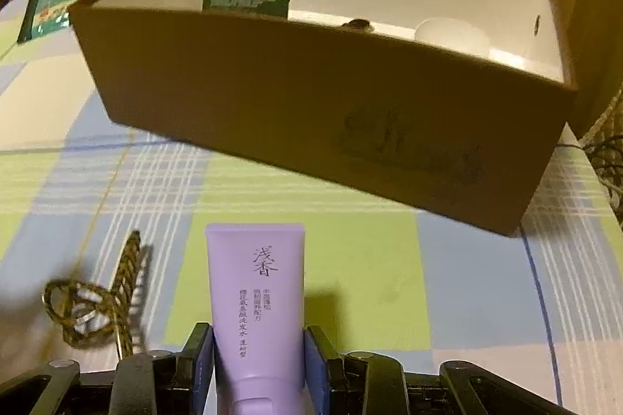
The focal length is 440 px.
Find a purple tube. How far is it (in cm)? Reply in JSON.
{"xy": [257, 262], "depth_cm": 14.0}
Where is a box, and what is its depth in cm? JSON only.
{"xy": [435, 128], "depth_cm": 22.6}
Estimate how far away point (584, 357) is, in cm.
19.8
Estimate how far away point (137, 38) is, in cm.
27.8
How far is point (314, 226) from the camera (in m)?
0.283
